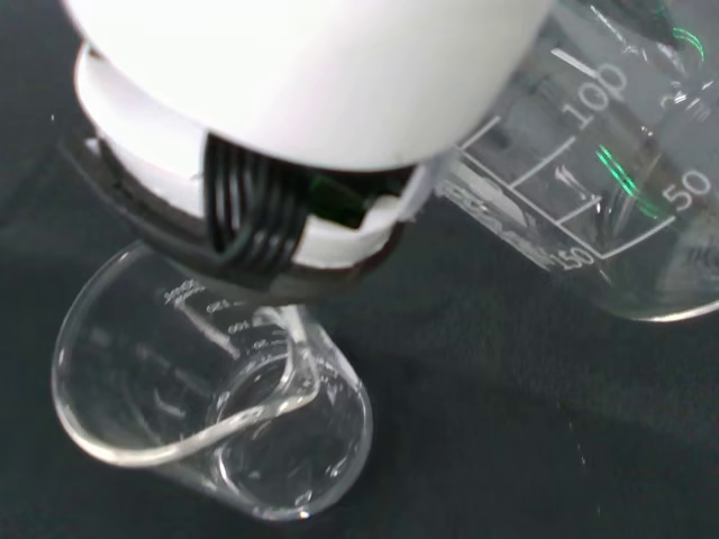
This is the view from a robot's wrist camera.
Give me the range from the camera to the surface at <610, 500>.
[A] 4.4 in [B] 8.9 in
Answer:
[B] 8.9 in
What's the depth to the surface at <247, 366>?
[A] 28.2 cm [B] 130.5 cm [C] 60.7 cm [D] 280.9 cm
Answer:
[A] 28.2 cm
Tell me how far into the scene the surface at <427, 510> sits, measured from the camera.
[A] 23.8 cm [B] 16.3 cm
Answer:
[A] 23.8 cm
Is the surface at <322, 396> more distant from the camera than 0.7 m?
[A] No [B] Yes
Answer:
[A] No
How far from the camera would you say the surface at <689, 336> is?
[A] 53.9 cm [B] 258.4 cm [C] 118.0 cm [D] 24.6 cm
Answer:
[D] 24.6 cm
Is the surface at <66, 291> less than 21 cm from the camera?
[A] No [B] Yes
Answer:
[A] No
